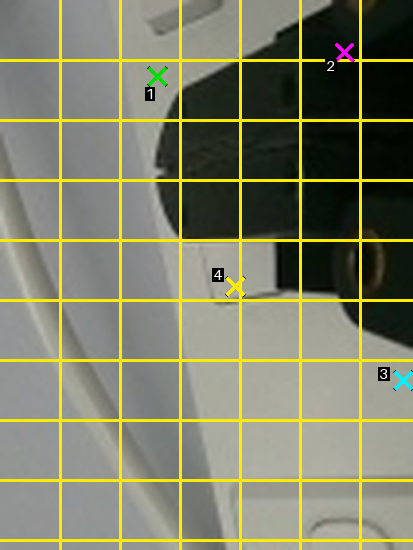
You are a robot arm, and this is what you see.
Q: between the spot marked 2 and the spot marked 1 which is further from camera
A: The spot marked 1
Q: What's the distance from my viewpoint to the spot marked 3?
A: 12.0 centimetres
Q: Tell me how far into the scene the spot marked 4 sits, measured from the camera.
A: 13.3 centimetres
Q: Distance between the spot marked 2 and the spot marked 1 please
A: 6.5 centimetres
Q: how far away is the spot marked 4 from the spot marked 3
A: 2.9 centimetres
